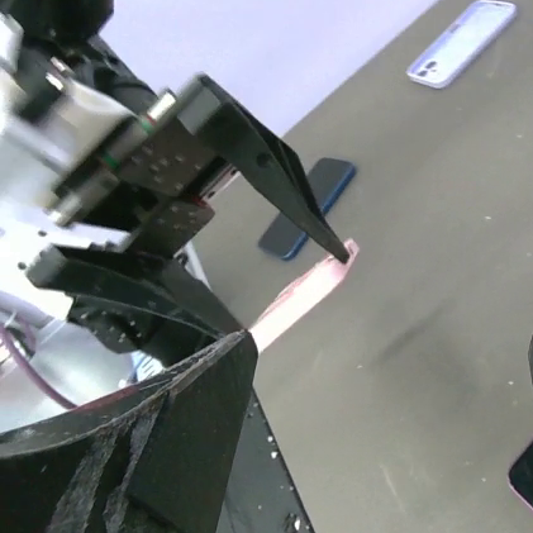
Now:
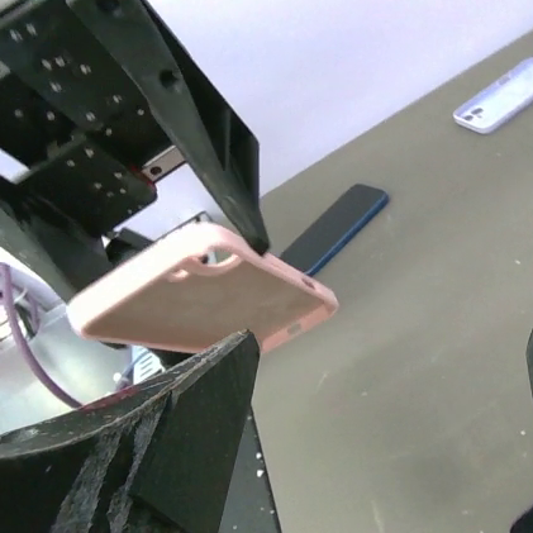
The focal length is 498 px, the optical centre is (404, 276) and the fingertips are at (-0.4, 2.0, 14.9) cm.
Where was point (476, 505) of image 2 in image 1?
[476, 455]
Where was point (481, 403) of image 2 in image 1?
[471, 359]
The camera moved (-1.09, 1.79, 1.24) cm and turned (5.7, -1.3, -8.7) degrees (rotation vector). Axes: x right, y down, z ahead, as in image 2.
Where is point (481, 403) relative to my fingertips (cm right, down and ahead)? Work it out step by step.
Match in image 1: (471, 359)
Lens distortion: small
Without the rotation = (471, 359) rotated by (-5.7, 1.3, 8.7) degrees = (467, 422)
Shift in y = 422 - 403 = 19 px
Pixels from centre = 422 - 276 = 146 px
Depth = (focal length * move down - pixels from centre * move ahead) / shift = (498 * 1.79 - 146 * 1.24) / 19 = (891.42 - 181.04) / 19 = 710.38 / 19 = 37.4 cm
Right of the camera = (x - centre x) * depth / focal length = (481 - 404) * 37.4 / 498 = 5.8 cm
Down from the camera = (y - centre y) * depth / focal length = (403 - 276) * 37.4 / 498 = 9.5 cm
Offset = (right, down, depth) - fingertips = (5.8, 9.5, 37.4) - (-0.4, 2.0, 14.9) = (6.2, 7.5, 22.5) cm
Would closing now pinch that exact spot? no
